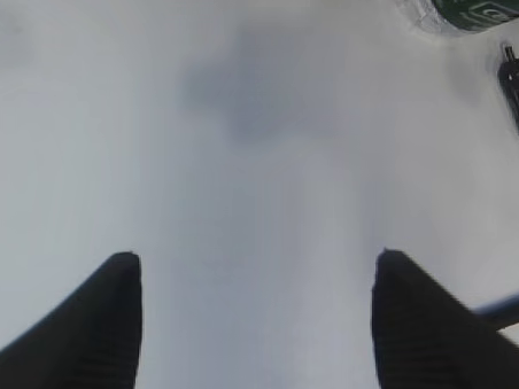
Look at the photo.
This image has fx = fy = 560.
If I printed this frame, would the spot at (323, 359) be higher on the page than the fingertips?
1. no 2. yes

1

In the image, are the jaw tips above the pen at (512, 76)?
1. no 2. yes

1

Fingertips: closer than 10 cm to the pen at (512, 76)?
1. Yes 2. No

2

